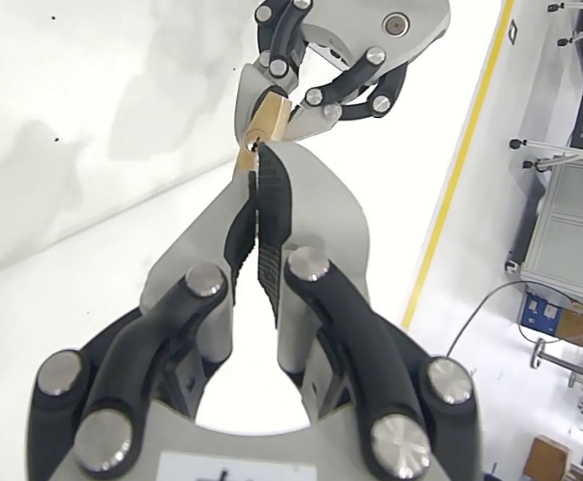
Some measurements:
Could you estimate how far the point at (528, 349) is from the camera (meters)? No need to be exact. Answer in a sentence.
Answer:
The point at (528, 349) lies at roughly 4.1 m from the camera.
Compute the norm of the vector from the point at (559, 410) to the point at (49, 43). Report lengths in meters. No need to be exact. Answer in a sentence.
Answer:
Going straight from the point at (559, 410) to the point at (49, 43) covers 7.1 m.
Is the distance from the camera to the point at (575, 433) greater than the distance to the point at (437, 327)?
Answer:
Yes.
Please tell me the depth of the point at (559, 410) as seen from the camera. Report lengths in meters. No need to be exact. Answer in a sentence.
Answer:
In this image, the depth of the point at (559, 410) is roughly 5.8 m.
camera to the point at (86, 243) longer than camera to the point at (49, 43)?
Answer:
Yes.
